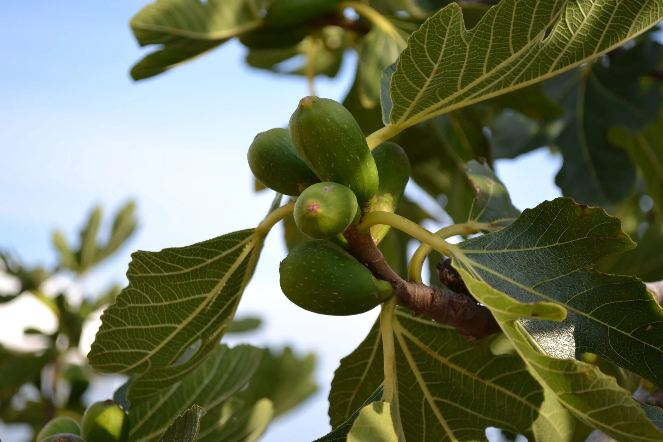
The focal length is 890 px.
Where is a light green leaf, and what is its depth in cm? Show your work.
Pixel: (172, 309)
Edge pixels: (111, 372), (252, 228)
Apparent span = sqrt((252 - 111)^2 + (372 - 228)^2) = 202 px
True span ≈ 9.6 cm
Distance from the camera = focal length * true span / apparent span = 890 * 9.6 / 202 = 42.3 cm
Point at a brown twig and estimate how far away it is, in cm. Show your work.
Pixel: (423, 293)
Edge pixels: (343, 232), (498, 332)
Apparent span = sqrt((498 - 343)^2 + (332 - 232)^2) = 184 px
True span ≈ 8.4 cm
Distance from the camera = focal length * true span / apparent span = 890 * 8.4 / 184 = 40.6 cm
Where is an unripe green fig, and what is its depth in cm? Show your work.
Pixel: (329, 280)
Edge pixels: (280, 265), (388, 297)
Apparent span = sqrt((388 - 280)^2 + (297 - 265)^2) = 113 px
True span ≈ 4.8 cm
Distance from the camera = focal length * true span / apparent span = 890 * 4.8 / 113 = 37.8 cm
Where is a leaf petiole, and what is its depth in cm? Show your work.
Pixel: (388, 348)
Edge pixels: (388, 301), (389, 401)
Apparent span = sqrt((389 - 388)^2 + (401 - 301)^2) = 100 px
True span ≈ 4.4 cm
Distance from the camera = focal length * true span / apparent span = 890 * 4.4 / 100 = 39.2 cm
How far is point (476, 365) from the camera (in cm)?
43.8
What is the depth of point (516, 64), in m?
0.400
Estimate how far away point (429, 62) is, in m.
0.393
